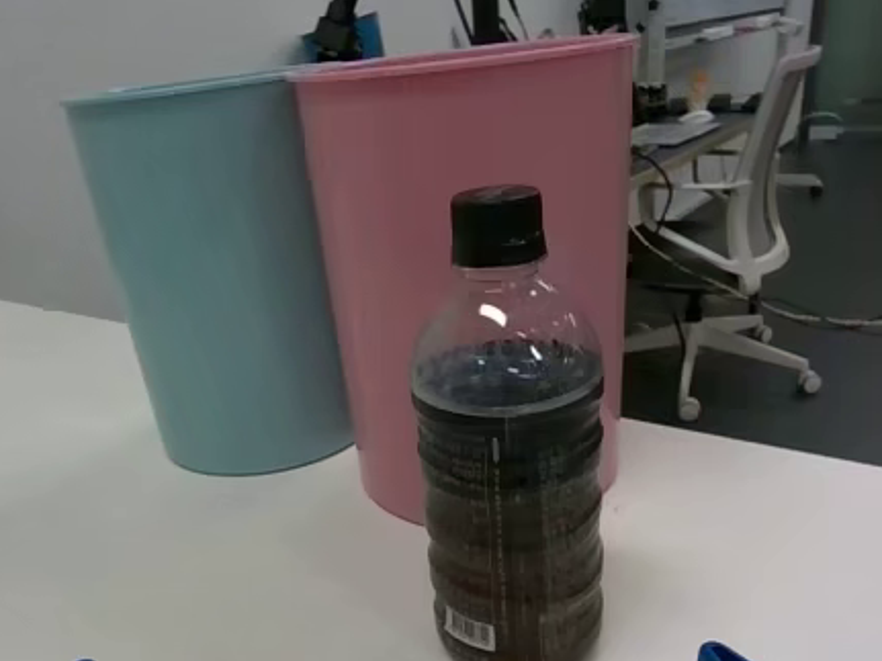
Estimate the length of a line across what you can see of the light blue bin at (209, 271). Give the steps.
Physical size ~ 21.8 cm
Edge pixels: (177, 86), (244, 473)
Size in pixels = sqrt((244 - 177)**2 + (473 - 86)**2) = 393 px
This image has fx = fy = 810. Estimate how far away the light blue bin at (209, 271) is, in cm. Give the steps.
Distance from the camera = focal length * physical size / size in pixels = 810 * 21.8 / 393 = 44.9 cm
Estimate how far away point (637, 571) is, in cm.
37.0
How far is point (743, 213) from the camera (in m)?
2.09
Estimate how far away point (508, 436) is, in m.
0.27
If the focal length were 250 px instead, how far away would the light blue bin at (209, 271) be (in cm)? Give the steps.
Distance from the camera = focal length * physical size / size in pixels = 250 * 21.8 / 393 = 13.9 cm
